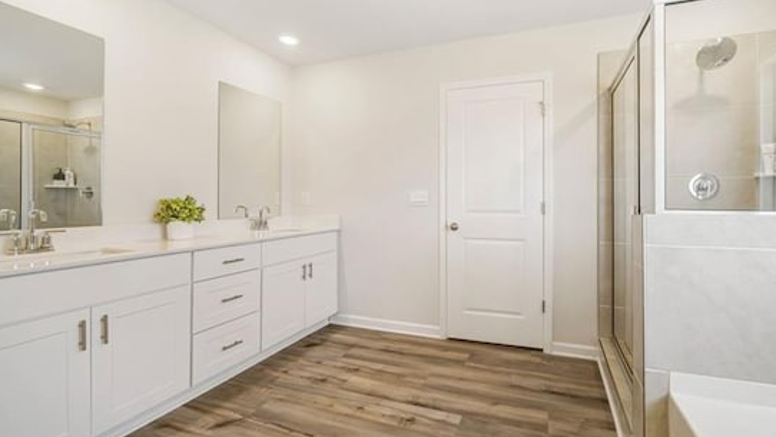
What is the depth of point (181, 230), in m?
2.211
